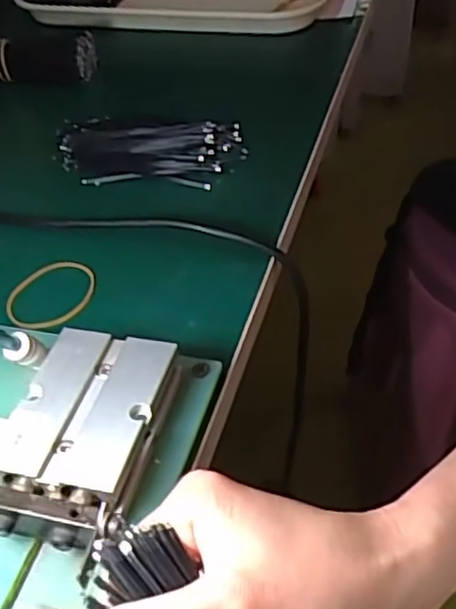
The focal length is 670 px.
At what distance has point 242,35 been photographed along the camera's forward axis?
0.59 meters

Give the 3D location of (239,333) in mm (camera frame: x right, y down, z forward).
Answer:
(6, 15, 332)

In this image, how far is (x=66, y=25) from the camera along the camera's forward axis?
632 millimetres

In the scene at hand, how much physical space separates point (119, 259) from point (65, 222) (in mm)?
49

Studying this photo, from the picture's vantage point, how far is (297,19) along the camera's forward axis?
57.1 centimetres

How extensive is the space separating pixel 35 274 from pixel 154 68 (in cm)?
31.0

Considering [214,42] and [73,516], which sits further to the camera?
[214,42]

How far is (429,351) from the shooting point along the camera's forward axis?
793 millimetres

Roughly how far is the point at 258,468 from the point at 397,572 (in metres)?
0.47

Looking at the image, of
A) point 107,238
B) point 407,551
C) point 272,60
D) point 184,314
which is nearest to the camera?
point 407,551

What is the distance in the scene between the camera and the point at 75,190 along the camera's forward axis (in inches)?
17.13

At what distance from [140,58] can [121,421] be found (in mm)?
446

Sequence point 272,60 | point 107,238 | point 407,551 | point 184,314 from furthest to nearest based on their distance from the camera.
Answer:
point 272,60, point 107,238, point 184,314, point 407,551

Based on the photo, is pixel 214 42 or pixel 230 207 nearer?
pixel 230 207

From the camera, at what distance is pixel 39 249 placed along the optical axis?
0.39 m

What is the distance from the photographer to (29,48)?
0.55m

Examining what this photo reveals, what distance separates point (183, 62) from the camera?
60.8 centimetres

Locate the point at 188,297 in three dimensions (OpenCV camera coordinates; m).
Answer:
(-0.020, -0.003, 0.350)

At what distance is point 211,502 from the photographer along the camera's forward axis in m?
0.23

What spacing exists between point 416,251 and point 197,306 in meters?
0.49

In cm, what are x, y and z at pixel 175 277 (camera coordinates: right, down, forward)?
(-2.8, -1.5, 36.0)

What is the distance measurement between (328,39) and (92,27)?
0.21m

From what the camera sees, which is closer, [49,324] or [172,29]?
[49,324]
